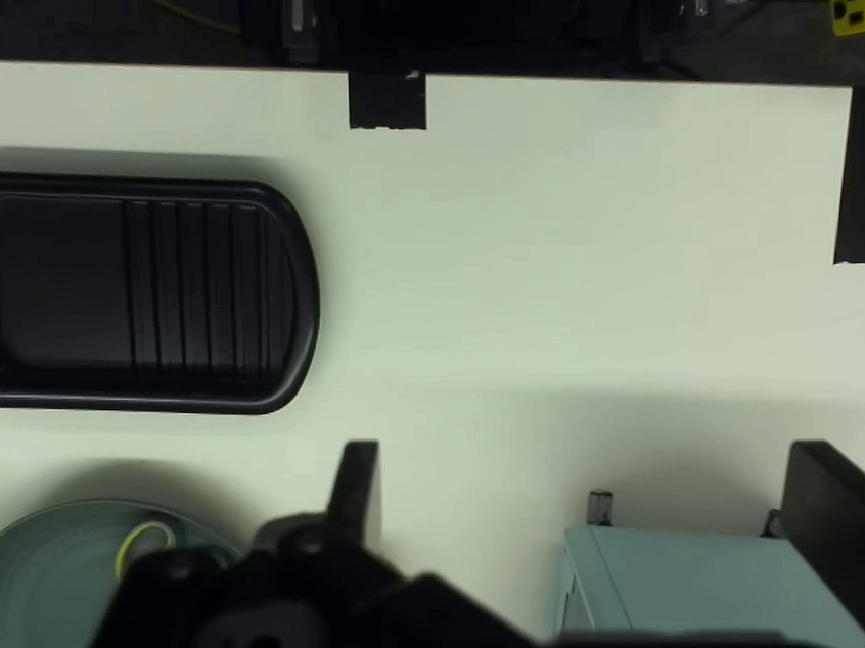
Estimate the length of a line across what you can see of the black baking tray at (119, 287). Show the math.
Real size ≈ 15.1 cm
Edge pixels: (113, 408), (122, 178)
Size in the image = √((122 - 113)² + (408 - 178)²) = 230 px
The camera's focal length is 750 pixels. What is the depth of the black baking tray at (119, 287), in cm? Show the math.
Depth = focal length × real size / size in the image = 750 × 15.1 / 230 = 49.2 cm
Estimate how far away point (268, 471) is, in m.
0.544
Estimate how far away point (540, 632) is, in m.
0.579
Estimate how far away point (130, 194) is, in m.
0.484
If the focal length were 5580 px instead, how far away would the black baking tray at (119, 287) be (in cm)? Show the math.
Depth = focal length × real size / size in the image = 5580 × 15.1 / 230 = 366.3 cm
